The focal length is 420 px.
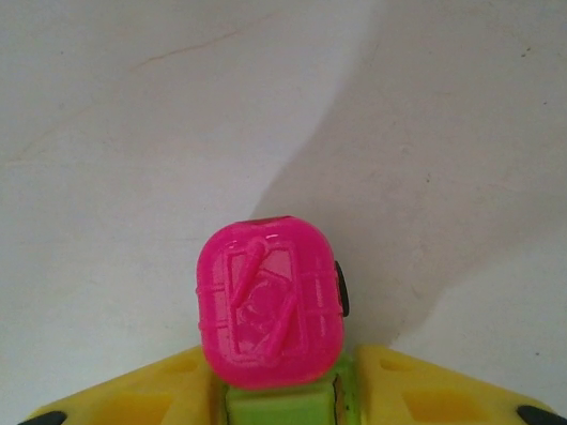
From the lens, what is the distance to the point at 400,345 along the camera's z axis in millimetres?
104

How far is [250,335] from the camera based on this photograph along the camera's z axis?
0.071 meters

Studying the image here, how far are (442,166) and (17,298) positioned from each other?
0.369ft

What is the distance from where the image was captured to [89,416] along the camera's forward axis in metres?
0.063

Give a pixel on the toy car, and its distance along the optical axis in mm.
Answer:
(267, 312), 72 mm

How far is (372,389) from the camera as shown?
0.071 m

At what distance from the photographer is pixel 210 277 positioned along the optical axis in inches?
2.91

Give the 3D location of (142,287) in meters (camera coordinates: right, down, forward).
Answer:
(-0.035, 0.019, 0.105)

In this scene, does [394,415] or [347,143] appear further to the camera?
[347,143]

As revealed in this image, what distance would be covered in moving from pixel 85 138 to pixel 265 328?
7.2 cm

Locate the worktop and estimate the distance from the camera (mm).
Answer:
(101, 114), 109 mm

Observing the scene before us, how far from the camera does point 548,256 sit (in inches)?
4.15

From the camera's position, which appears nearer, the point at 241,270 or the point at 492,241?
the point at 241,270

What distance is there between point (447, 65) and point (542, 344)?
7.4 cm

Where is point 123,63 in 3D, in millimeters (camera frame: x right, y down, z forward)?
(-42, -39, 110)

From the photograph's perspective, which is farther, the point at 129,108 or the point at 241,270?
the point at 129,108

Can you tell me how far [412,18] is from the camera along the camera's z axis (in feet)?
0.363

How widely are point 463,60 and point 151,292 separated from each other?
10.0 centimetres

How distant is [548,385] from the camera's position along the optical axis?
103mm
